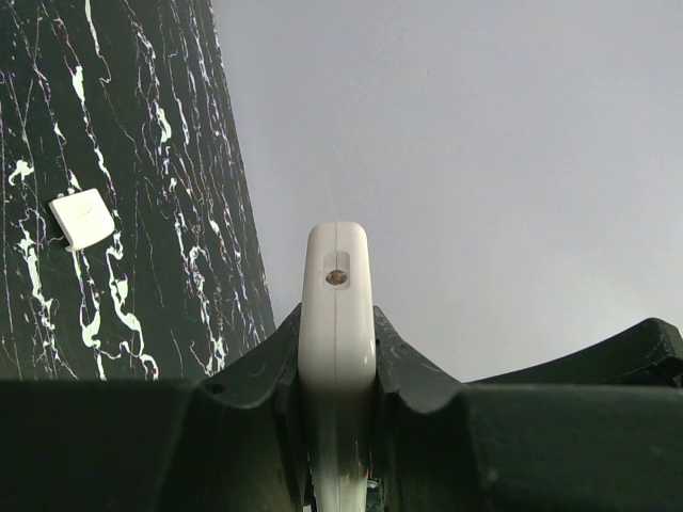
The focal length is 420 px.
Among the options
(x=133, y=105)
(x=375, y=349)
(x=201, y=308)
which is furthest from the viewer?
(x=201, y=308)

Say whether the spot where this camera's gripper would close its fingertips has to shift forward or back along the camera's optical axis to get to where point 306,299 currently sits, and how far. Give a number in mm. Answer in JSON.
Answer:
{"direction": "back", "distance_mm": 50}

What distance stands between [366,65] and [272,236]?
0.341m

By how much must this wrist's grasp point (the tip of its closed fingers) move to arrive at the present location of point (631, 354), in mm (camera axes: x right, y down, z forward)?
(112, 17, 8)

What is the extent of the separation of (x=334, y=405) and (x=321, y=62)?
0.737m

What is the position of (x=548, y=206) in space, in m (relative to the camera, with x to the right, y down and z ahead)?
(0.363, -0.095, 0.734)

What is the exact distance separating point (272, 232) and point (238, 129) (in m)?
0.185

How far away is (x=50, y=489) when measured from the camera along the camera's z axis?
29 mm

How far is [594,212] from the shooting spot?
730 mm

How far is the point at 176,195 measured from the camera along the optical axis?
17.24 inches

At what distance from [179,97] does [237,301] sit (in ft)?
0.866

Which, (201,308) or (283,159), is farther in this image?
(283,159)

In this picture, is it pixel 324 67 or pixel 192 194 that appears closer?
pixel 192 194

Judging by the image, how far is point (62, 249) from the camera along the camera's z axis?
0.265 meters

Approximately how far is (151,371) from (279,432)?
31.6 cm

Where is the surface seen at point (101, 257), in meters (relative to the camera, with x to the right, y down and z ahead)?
(-0.177, -0.002, 0.302)

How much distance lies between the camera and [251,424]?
0.158 feet

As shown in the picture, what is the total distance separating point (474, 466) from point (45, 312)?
11.08 inches

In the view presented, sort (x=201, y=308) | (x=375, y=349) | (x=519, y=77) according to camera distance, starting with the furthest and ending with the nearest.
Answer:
(x=519, y=77) → (x=201, y=308) → (x=375, y=349)

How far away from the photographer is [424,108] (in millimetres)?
722

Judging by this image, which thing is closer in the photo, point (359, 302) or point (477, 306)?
point (359, 302)

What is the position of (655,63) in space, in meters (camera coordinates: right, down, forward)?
(0.518, -0.326, 0.683)

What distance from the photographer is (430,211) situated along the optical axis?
2.457ft

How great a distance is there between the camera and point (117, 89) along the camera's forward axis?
0.358m

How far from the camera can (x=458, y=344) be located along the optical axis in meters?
0.784

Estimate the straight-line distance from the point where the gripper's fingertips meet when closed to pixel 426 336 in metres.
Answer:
0.668

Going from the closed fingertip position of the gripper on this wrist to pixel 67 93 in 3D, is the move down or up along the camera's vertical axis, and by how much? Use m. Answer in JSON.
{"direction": "up", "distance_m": 0.139}
